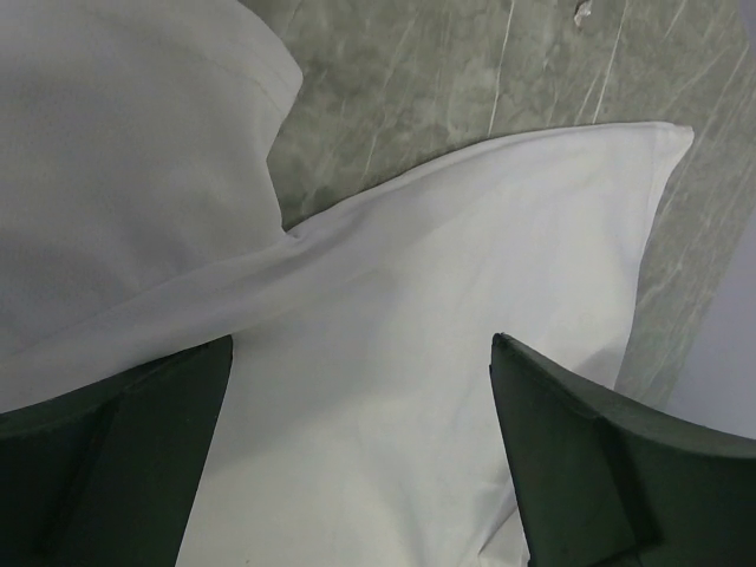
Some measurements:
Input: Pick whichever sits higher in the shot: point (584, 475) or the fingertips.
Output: the fingertips
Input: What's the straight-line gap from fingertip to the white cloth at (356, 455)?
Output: 9.6 cm
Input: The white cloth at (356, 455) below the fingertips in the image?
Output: yes
